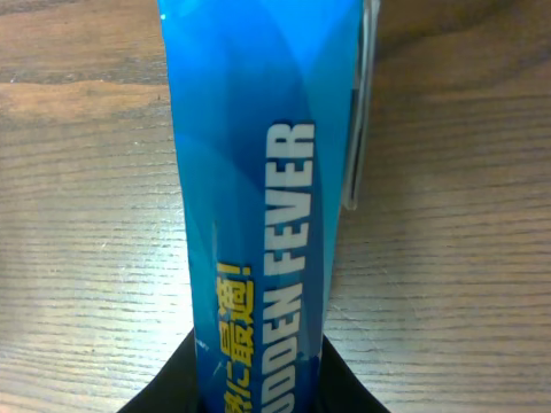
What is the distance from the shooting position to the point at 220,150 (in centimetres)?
4.7

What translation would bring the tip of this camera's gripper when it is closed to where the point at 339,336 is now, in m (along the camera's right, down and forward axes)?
(0.034, 0.024, 0.073)

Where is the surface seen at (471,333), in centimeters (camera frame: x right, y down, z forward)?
(8.1, 5.3, 15.8)

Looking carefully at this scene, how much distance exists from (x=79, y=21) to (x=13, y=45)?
0.035m

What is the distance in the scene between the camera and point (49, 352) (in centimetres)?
19.8

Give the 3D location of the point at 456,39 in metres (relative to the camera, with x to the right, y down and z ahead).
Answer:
(0.062, -0.057, 0.130)

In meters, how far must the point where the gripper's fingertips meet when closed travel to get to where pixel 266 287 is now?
0.049

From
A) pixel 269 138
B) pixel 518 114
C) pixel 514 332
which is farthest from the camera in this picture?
pixel 514 332

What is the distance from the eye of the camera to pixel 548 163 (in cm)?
13.7

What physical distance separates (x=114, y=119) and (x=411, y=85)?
120 mm

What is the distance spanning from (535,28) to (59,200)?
20.2cm

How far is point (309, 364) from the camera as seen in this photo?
2.38 inches

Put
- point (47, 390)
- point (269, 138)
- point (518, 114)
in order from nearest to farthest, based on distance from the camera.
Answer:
point (269, 138) → point (518, 114) → point (47, 390)

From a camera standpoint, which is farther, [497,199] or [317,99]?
[497,199]

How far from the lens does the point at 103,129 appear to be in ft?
0.519

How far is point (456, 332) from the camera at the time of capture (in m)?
0.159

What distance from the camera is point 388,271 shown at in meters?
0.156

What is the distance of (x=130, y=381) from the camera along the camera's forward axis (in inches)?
7.65

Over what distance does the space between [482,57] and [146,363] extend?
0.200 meters

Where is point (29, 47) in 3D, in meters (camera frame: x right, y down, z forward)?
(-0.106, -0.069, 0.154)

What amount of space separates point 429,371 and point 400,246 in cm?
6.0

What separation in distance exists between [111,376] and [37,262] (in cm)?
7.3

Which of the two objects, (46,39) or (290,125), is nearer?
(290,125)

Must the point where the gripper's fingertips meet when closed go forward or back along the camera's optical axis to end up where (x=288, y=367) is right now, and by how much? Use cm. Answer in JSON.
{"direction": "back", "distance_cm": 3.7}

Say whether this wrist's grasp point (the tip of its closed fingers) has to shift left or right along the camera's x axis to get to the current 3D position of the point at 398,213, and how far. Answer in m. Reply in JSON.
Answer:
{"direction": "right", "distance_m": 0.054}

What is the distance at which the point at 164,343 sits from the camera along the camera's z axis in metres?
0.184

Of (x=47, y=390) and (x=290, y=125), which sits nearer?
(x=290, y=125)
